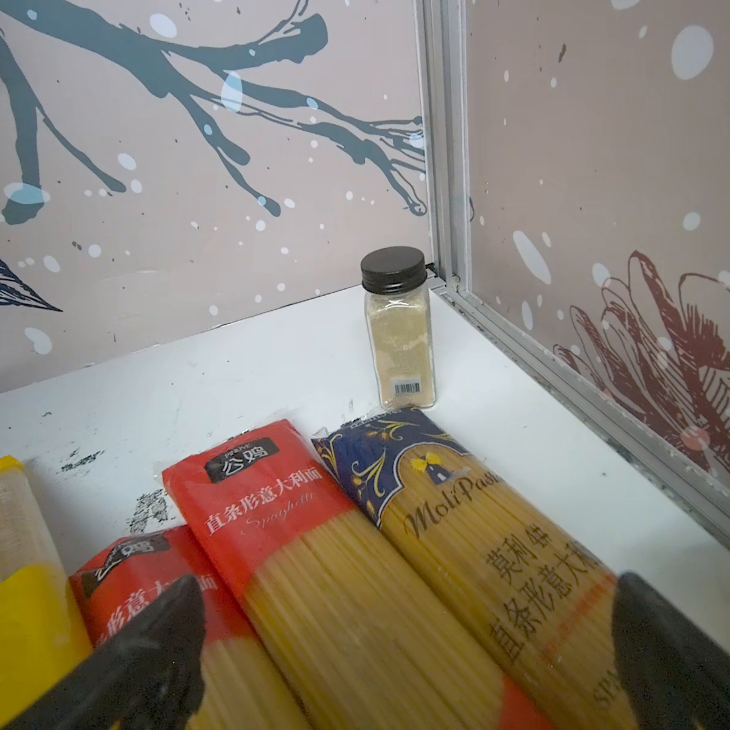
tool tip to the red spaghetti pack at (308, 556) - 10.9cm.
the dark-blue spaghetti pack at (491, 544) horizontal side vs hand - Right.
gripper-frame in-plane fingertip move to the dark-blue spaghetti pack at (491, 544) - 3.7cm right, 6.6cm down.
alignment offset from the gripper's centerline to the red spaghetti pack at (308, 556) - 4.7cm left, 7.1cm down.
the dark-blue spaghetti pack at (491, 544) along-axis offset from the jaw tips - 7.1cm.
